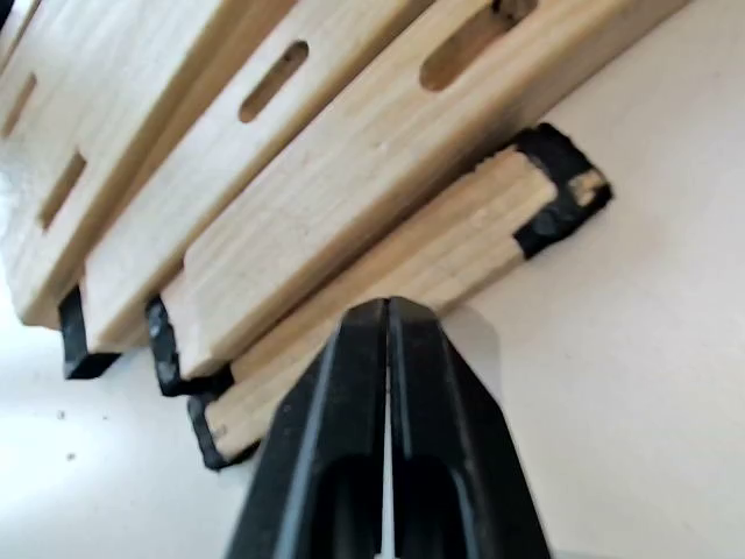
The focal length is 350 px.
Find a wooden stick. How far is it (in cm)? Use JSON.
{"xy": [387, 144], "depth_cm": 8.7}
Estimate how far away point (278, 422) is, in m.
0.060
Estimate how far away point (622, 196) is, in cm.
8.9
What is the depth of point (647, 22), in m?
0.086
